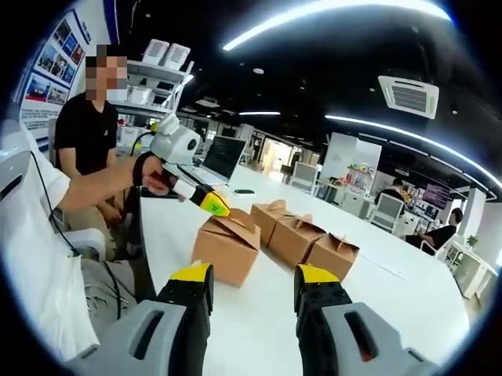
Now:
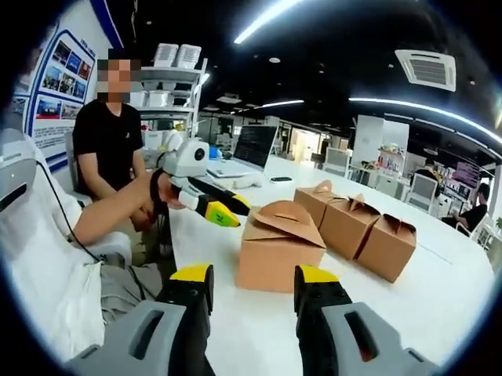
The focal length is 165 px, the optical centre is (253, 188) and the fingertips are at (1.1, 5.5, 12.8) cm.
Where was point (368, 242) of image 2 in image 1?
[310, 255]
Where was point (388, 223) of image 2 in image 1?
[331, 241]
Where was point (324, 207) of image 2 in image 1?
[274, 222]
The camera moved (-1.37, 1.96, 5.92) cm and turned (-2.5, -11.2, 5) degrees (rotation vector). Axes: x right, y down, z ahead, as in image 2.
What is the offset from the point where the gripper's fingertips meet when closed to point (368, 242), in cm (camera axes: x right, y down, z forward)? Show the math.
Match in image 1: (310, 255)
Lens distortion: too large to triangulate
Depth by eye ≈ 22.8 cm
Right of the camera ≈ 20.2 cm
Down from the camera ≈ 9.4 cm
Offset = (right, down, depth) - fingertips = (20.2, 9.4, 22.8) - (1.1, 5.5, 12.8) = (19.1, 3.9, 10.0) cm
Between the fingers? no
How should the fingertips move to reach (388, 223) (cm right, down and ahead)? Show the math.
Match in image 1: (331, 241)
Lens distortion: too large to triangulate
Depth by eye ≈ 23.0 cm
Right of the camera ≈ 25.6 cm
Down from the camera ≈ 6.6 cm
Offset = (right, down, depth) - fingertips = (25.6, 6.6, 23.0) - (1.1, 5.5, 12.8) = (24.5, 1.1, 10.2) cm
Between the fingers? no
